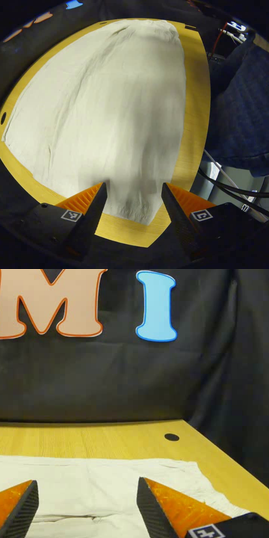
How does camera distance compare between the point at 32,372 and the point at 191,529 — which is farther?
the point at 32,372

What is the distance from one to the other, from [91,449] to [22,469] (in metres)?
0.215

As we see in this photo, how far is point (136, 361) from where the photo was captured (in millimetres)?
691

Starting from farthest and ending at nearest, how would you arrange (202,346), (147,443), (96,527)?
(202,346) > (147,443) > (96,527)

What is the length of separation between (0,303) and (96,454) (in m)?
0.544

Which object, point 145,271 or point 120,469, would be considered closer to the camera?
point 120,469

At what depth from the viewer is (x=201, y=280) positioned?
0.712 m

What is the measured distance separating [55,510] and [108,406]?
0.448 metres

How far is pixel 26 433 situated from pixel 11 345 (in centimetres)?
31.6

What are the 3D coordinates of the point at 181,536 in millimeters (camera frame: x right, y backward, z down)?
(28, -83, 74)

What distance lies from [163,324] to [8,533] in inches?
29.62

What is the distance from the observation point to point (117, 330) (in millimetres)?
625

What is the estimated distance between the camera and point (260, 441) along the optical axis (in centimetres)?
84.6

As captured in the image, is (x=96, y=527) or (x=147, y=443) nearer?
(x=96, y=527)

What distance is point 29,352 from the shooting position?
1.709 feet

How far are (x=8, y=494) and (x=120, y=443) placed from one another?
536 mm

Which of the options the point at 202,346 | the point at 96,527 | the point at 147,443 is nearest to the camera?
the point at 96,527

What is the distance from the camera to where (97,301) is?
0.557m

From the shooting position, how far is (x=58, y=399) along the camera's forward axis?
62.8 centimetres

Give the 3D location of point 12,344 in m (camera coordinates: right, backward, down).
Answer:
(-0.329, -0.485, -0.188)

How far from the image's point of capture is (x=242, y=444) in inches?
36.82

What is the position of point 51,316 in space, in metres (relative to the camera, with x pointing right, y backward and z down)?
(-0.220, -0.501, -0.275)

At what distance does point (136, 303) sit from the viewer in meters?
0.623
